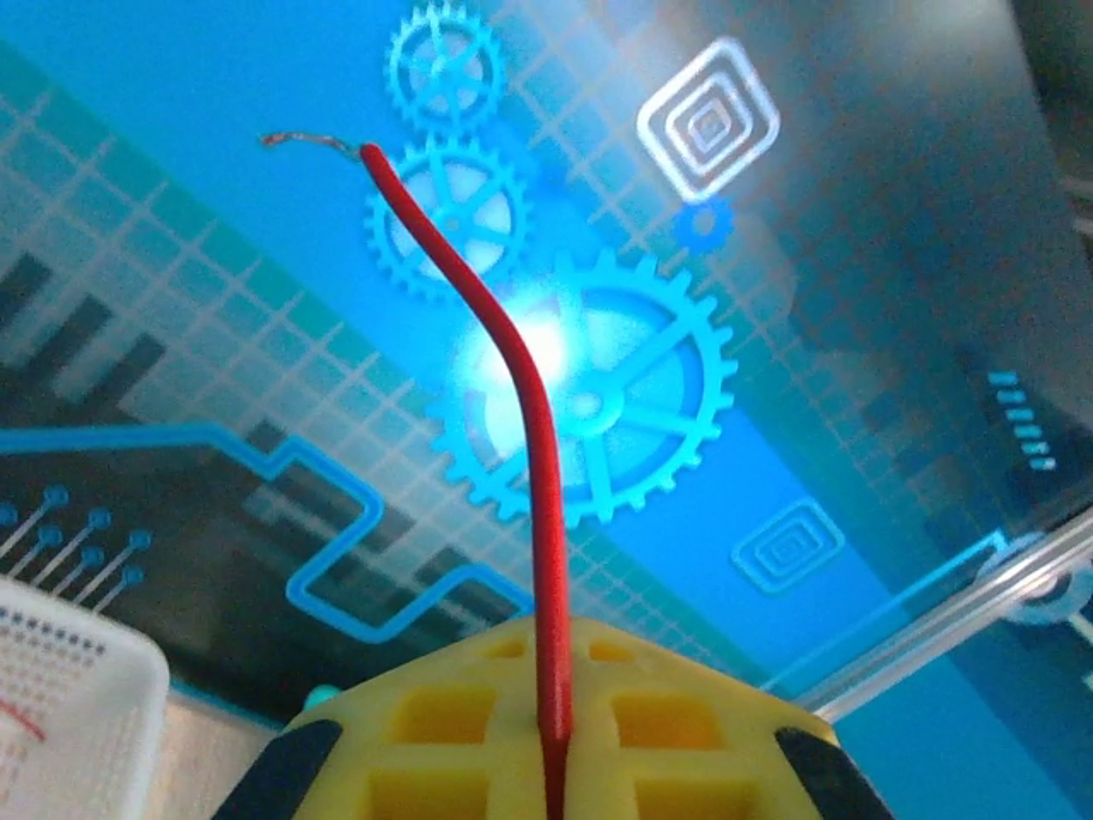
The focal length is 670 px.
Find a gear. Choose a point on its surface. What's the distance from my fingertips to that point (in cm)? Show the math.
Where the fingertips would meet: pixel (555, 653), depth ≈ 9.3 cm
Gear: pixel (446, 72), depth ≈ 44.2 cm
Ahead = object depth − fingertip depth = 44.2 − 9.3 = 34.9 cm
Right of the fingertips ≈ -6.8 cm
Down from the fingertips ≈ -25.9 cm
Distance = √(ahead² + right² + down²) = √(34.9² + (-6.8)² + (-25.9)²) = 44.0 cm
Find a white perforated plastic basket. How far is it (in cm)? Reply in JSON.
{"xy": [81, 675], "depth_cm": 52.3}
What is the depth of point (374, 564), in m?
0.649
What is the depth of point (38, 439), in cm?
51.3
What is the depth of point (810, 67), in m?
0.488
